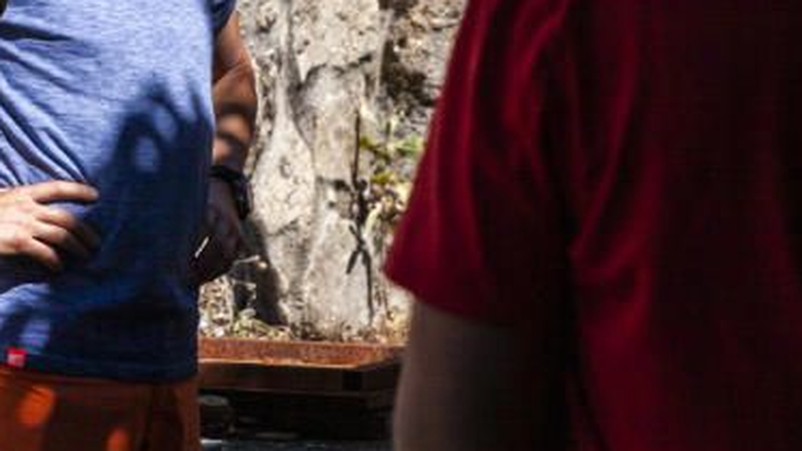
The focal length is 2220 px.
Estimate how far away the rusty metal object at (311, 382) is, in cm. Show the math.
Opposite edges: (198, 386), (394, 393)
Physical size ~ 36.6 cm
Size in pixels = sqrt((394 - 198)**2 + (393 - 386)**2) = 196 px
Depth = focal length * physical size / size in pixels = 2220 * 36.6 / 196 = 414.6 cm
